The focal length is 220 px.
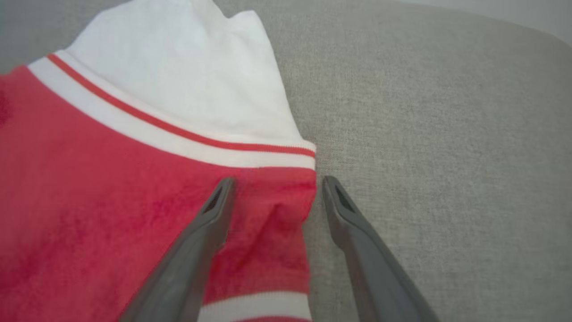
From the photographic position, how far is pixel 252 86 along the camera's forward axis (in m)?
0.137

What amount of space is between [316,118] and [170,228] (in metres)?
0.097

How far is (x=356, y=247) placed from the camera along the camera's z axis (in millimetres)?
73

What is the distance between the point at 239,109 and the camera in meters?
0.129

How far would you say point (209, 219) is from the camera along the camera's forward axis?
82 millimetres

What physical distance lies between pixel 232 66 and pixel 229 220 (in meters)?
0.106

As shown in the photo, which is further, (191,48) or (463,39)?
(463,39)

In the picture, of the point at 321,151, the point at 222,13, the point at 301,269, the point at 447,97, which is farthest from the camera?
the point at 222,13

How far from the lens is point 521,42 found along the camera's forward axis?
0.193m

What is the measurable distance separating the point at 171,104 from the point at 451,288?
176mm

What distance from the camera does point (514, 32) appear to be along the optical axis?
200 millimetres

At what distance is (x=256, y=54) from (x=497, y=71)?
0.188 m

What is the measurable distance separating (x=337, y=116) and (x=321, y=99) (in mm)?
16

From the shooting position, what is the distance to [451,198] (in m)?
0.113

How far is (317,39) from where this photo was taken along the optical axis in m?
0.164

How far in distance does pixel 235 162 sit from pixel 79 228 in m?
0.077

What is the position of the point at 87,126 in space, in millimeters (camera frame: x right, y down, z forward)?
(-111, -29, 116)

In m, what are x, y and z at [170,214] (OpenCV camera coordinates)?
(-0.056, 0.017, 0.103)

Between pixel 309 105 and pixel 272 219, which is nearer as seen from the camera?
pixel 272 219

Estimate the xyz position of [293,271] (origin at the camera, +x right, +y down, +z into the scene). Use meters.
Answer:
(0.003, 0.041, 0.095)

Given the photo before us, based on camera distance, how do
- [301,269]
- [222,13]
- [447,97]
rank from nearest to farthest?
[301,269] < [447,97] < [222,13]

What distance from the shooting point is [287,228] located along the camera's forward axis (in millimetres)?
103

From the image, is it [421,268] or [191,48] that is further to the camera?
[191,48]
